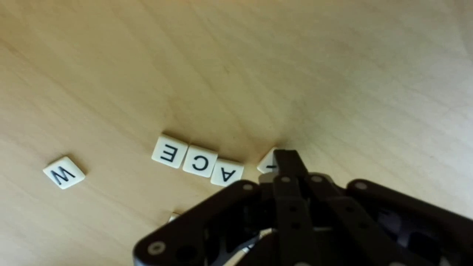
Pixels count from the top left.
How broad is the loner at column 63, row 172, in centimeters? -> Roughly 1.9 centimeters.
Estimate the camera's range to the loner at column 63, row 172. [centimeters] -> Roughly 17.4 centimeters.
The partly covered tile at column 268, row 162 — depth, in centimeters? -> Roughly 17.6 centimeters.
